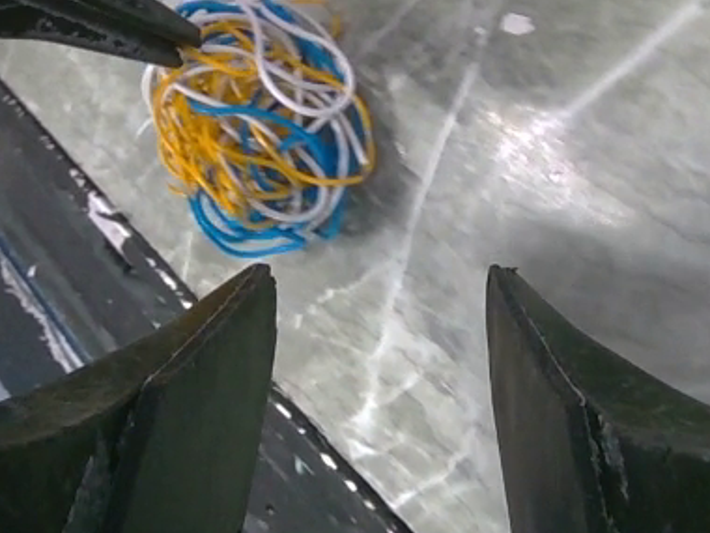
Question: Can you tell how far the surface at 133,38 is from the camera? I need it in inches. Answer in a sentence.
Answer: The depth of the surface at 133,38 is 6in.

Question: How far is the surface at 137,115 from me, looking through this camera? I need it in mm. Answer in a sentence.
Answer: The range from the camera to the surface at 137,115 is 275mm.

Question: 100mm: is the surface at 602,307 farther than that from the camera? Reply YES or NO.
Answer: YES

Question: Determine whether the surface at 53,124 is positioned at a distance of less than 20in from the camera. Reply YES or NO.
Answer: YES

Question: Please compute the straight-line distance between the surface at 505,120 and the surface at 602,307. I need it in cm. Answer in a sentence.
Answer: A straight line from the surface at 505,120 to the surface at 602,307 would be 5cm long.

